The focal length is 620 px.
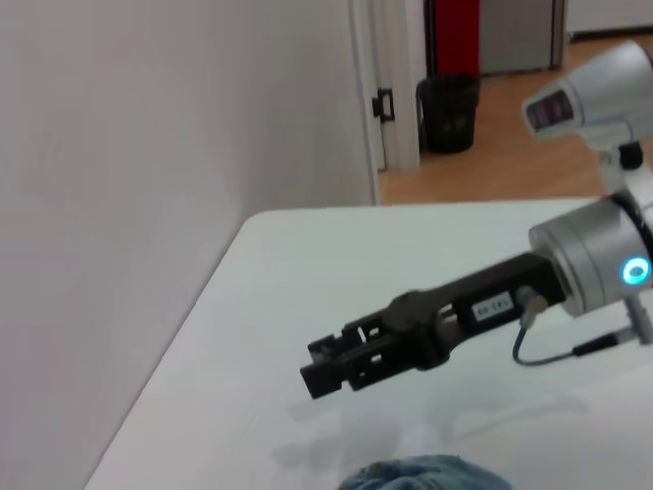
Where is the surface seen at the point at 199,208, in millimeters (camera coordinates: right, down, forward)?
(-115, -38, 596)

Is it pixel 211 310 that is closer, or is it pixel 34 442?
pixel 34 442

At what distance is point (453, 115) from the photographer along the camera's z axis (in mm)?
2410

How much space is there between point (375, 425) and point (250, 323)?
16.6 cm

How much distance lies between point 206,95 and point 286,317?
0.780ft

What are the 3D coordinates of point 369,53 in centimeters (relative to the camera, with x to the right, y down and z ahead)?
(17.0, -66.0, 211.9)

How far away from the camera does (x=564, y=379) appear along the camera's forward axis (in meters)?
0.446

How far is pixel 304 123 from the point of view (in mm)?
946

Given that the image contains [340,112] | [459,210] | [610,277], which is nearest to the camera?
[610,277]

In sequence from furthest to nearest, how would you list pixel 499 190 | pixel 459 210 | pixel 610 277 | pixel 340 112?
pixel 499 190 > pixel 340 112 > pixel 459 210 > pixel 610 277

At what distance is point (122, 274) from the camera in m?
0.469

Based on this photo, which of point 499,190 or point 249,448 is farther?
point 499,190

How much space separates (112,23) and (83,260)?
180 millimetres

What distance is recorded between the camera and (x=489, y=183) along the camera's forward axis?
7.409 feet

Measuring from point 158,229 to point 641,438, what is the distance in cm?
38.6

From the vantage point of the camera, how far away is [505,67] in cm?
302.3

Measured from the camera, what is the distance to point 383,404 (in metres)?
0.453

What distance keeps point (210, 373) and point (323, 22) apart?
2.436ft

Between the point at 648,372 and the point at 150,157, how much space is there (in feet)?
1.343

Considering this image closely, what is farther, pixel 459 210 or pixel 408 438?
pixel 459 210

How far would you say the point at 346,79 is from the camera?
4.027ft

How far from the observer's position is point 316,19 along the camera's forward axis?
3.342 feet

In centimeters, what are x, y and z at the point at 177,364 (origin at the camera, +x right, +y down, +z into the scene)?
(-11.9, 9.8, 52.3)
